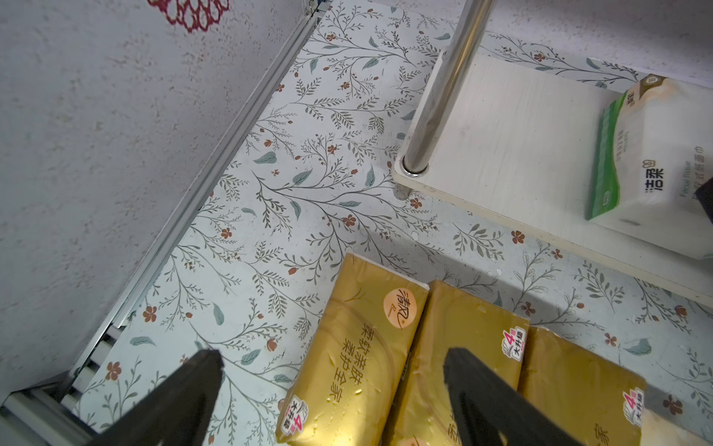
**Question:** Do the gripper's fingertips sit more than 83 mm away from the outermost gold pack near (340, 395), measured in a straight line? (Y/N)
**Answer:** Y

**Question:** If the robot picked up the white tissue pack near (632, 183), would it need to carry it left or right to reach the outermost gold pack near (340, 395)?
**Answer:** Left

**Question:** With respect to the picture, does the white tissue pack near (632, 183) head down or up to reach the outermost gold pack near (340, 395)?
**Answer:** Down

